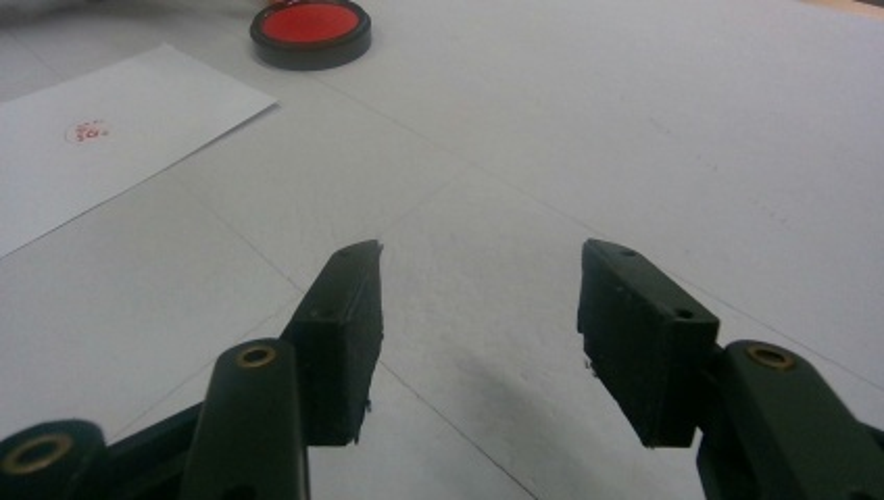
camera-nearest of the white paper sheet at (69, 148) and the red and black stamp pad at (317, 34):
white paper sheet
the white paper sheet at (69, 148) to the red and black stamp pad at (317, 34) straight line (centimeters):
13
